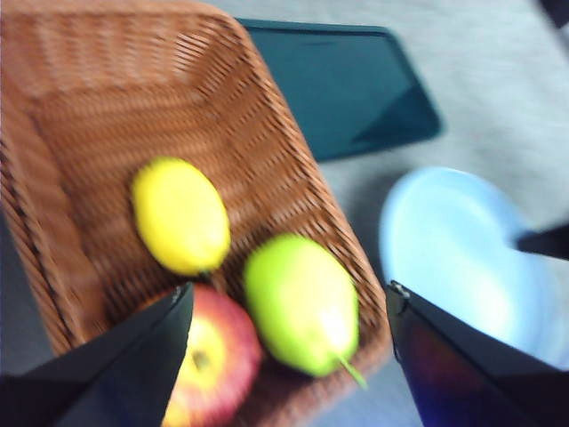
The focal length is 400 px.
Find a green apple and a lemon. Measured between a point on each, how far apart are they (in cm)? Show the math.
Green apple: at (302, 302), depth ~ 23.8 cm
Lemon: at (181, 215), depth ~ 24.5 cm
Difference in the image plane ~ 8.9 cm
Depth difference = 24.5 - 23.8 = 0.7 cm
Total distance = sqrt(difference in the image plane**2 + depth difference**2) = sqrt(8.9**2 + 0.7**2) = 8.9 cm
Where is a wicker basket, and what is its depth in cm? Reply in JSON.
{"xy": [116, 106], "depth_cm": 30.8}
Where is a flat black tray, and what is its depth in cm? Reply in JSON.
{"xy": [337, 84], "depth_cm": 44.0}
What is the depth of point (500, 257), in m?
0.46
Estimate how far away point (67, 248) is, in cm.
22.9
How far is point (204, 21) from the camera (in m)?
0.32
